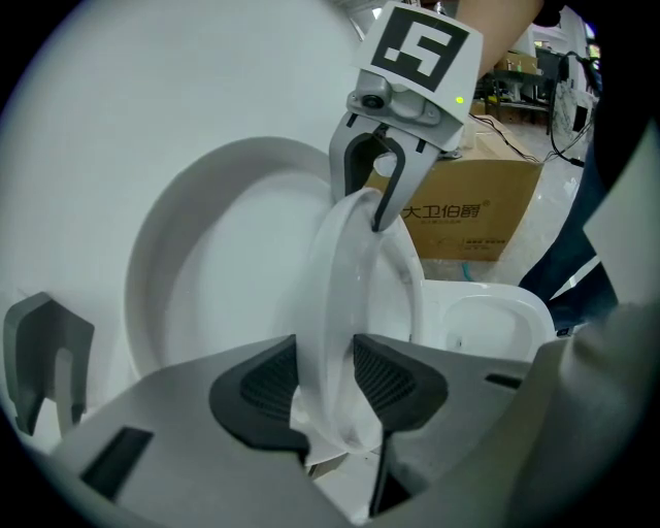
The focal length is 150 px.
(1) What is the distance between the camera and the point at (425, 150) in inches? Roughly is fine.
Solution: 4
(2) What is the distance between the camera and the point at (454, 263) in inches? Roughly is fine.
Solution: 31
(3) What is the distance between the camera and the open lid at (226, 257) in inches? Roughly is fine.
Solution: 4
(4) What is the distance between the camera and the point at (274, 317) in inches? Roughly is fine.
Solution: 5
